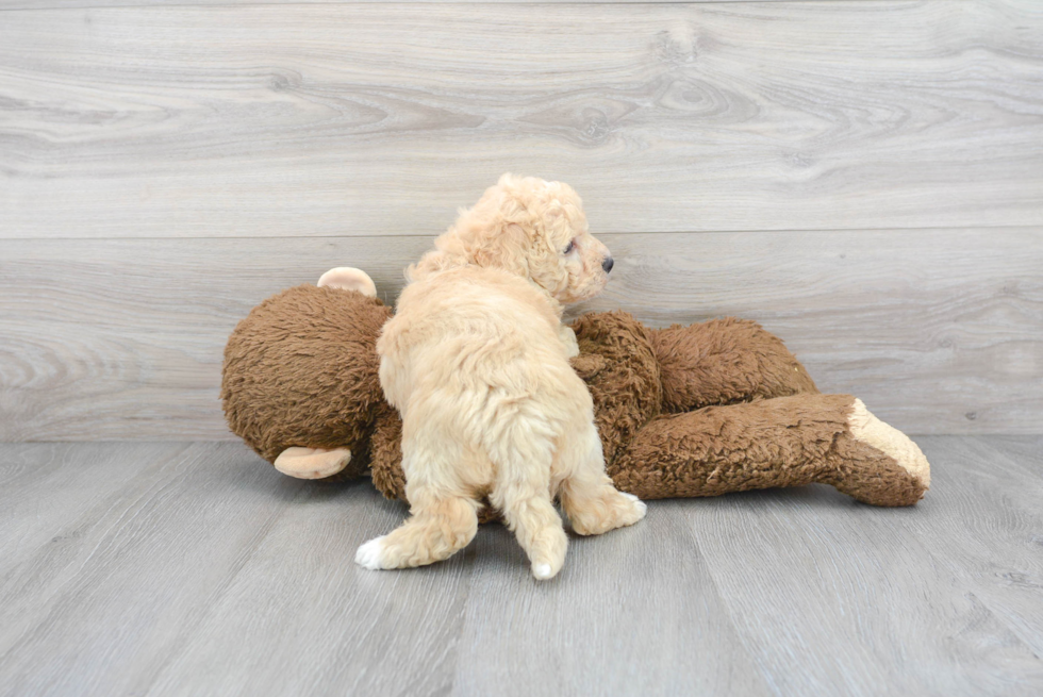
Quick one: depth of the fluffy puppy located at (499,382), in cm? Number only.
60.5
What's the spatial distance between the fluffy puppy located at (499,382) and the brown teddy bear plush located at (626,369), in cm? Number only.
15.6
what depth is the brown teddy bear plush located at (626,369) at
Report lengths in cm. Number only.
73.0
